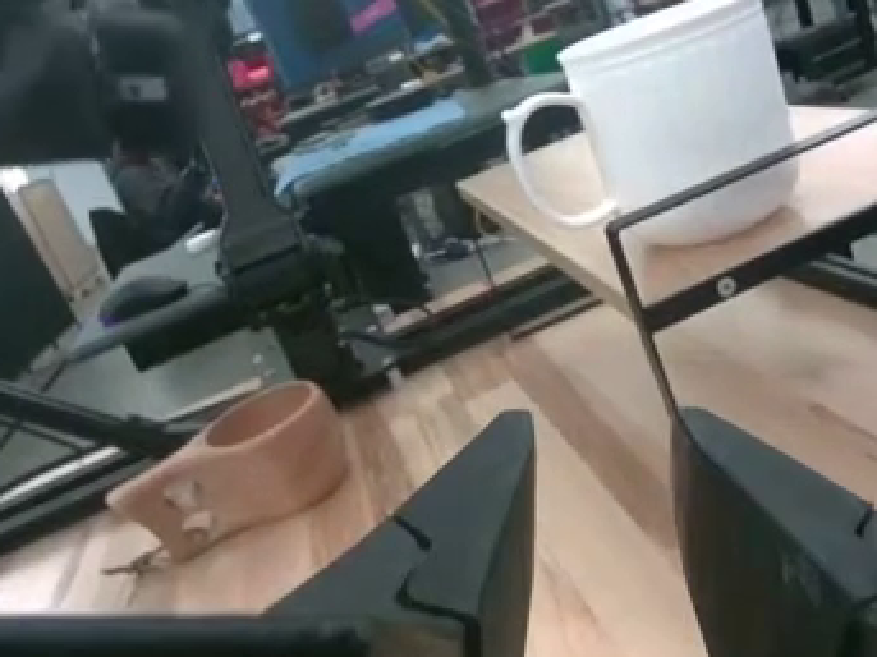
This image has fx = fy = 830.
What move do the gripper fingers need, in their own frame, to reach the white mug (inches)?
1.9 right / 0.5 up / 9.0 forward
